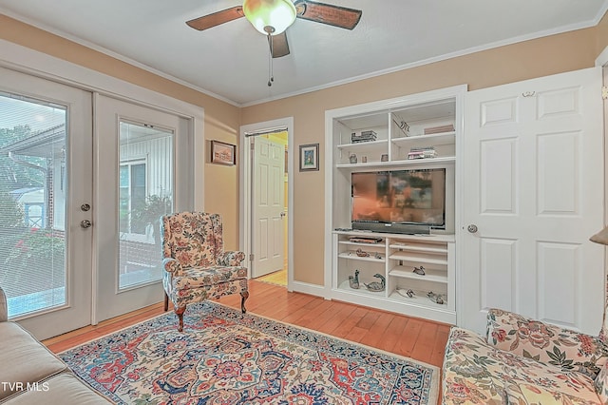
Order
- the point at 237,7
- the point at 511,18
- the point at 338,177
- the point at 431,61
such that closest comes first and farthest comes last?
the point at 237,7, the point at 511,18, the point at 431,61, the point at 338,177

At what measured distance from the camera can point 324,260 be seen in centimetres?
322

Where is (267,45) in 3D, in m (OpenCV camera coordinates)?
(-0.32, -1.36, 2.37)

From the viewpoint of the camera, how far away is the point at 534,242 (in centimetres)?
209

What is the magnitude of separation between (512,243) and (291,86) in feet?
8.87

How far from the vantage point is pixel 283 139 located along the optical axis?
4.82 m

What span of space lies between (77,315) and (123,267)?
19.9 inches

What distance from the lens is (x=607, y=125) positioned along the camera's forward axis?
73.6 inches

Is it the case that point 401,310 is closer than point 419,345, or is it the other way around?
point 419,345

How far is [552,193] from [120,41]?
3.66m

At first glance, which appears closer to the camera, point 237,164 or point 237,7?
point 237,7

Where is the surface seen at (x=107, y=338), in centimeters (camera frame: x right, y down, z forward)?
(-154, 107, 216)

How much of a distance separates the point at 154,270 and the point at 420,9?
3.38 metres

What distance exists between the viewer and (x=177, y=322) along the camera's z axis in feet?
8.14

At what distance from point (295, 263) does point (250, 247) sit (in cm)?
83

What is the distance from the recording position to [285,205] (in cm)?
489

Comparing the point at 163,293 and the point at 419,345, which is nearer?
the point at 419,345

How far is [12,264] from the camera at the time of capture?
6.81ft

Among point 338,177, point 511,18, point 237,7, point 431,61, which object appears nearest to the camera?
point 237,7

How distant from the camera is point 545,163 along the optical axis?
2.06 meters

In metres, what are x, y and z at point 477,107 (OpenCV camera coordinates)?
(1.45, -0.79, 2.29)

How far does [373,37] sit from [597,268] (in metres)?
2.35

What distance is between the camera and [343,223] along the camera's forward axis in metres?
3.38
